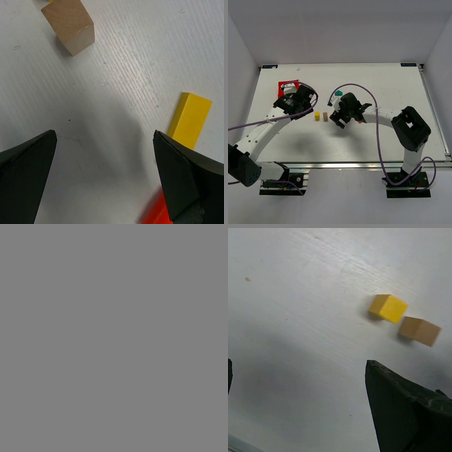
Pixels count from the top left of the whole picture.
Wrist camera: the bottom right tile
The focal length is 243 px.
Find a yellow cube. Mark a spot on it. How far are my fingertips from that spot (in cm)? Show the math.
Where the fingertips would meet: pixel (297, 364), depth ≈ 14.9 cm
Yellow cube: pixel (388, 307), depth ≈ 26.4 cm
Forward = object depth - fingertip depth = 26.4 - 14.9 = 11.5 cm
Right of the fingertips ≈ 9.6 cm
Down from the fingertips ≈ -4.9 cm
Distance = √(forward² + right² + down²) = √(11.5² + 9.6² + (-4.9)²) = 15.8 cm
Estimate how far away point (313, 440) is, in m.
0.345
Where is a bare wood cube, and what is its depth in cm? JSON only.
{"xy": [420, 331], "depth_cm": 26.8}
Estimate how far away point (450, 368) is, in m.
0.326
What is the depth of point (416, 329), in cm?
27.1
